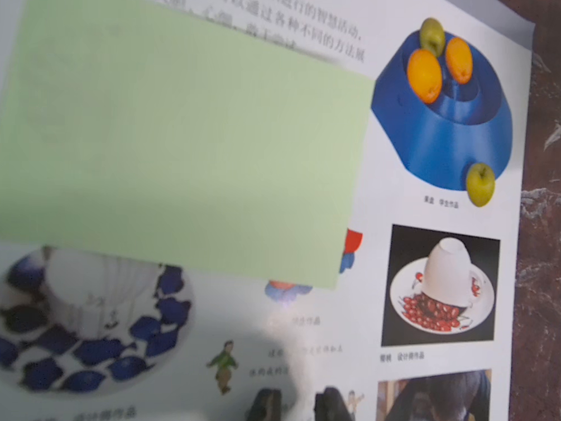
Would the pale green sticky note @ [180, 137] sit on the right once the photo is rotated through 180 degrees?
=> yes
To move the booklet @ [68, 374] toward the middle of the image, do I slide it left or right?
=> right
Which word wrongly describes where the booklet is relative to the pale green sticky note, right or left?
=> right
With a gradient filter shading the upper part of the frame, which of the pale green sticky note or the booklet receives heavier shading?
=> the pale green sticky note
